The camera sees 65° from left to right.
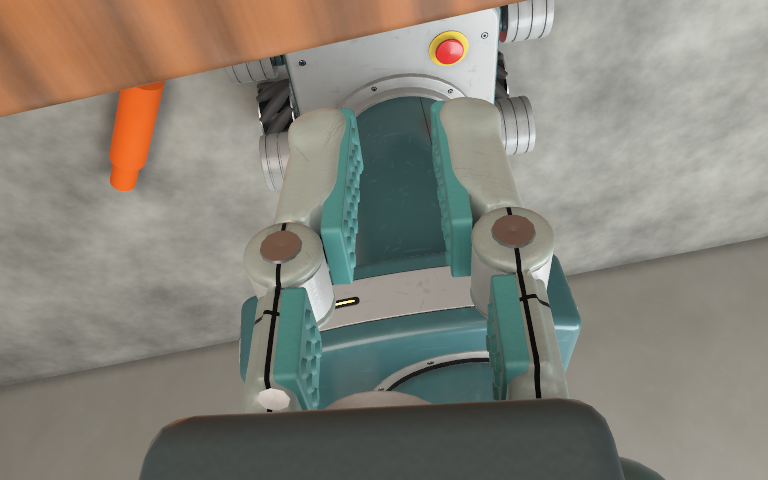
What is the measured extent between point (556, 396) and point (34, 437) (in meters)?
2.340

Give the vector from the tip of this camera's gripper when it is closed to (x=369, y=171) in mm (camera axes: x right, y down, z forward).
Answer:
(-19, -64, 574)

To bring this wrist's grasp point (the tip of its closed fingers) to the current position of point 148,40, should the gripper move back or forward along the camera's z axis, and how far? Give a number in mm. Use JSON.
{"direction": "forward", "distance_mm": 170}

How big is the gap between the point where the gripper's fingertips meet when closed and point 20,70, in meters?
0.258

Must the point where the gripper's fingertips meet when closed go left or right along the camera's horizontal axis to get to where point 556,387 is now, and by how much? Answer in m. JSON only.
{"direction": "right", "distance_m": 0.020}

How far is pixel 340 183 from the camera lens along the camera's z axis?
107 mm

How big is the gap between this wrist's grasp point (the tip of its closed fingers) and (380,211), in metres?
0.533

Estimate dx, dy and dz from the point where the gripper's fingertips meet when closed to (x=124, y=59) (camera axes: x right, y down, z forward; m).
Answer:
(-0.129, -0.074, 0.176)

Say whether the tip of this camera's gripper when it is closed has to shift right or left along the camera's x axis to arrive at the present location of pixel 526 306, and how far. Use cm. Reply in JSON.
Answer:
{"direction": "right", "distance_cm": 1.8}

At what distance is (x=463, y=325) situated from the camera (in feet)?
1.584

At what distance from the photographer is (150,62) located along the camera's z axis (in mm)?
299

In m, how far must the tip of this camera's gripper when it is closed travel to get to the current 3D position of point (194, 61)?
0.219

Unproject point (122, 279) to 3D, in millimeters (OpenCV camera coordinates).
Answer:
(-751, 113, 1745)

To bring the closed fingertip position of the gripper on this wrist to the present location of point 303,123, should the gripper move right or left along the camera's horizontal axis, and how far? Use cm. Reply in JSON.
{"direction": "left", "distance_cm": 1.8}

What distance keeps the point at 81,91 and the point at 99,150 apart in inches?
45.99

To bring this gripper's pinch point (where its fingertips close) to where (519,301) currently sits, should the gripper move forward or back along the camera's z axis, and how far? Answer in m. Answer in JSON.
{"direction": "back", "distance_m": 0.032}

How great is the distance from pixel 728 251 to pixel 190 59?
2.089m

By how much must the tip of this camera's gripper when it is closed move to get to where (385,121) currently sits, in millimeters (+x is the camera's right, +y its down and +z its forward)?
(-1, -127, 603)

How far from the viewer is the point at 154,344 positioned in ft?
6.722

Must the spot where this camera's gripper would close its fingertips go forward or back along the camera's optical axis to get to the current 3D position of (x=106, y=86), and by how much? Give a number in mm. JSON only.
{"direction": "forward", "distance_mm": 187}
